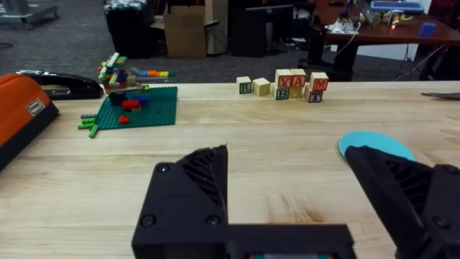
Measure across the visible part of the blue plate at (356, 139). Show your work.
True size ~ 11.2 cm
Edge pixels: (338, 142), (406, 147)
Size in the image = sqrt((406 - 338)**2 + (147 - 142)**2) = 68 px
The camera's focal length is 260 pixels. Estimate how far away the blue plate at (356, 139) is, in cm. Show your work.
Distance from the camera = focal length * true size / size in the image = 260 * 11.2 / 68 = 42.8 cm
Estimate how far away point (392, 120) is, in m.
0.526
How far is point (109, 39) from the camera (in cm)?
389.6
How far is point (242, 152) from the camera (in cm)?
44.9
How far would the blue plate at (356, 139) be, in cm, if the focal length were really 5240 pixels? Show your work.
Distance from the camera = focal length * true size / size in the image = 5240 * 11.2 / 68 = 863.1 cm
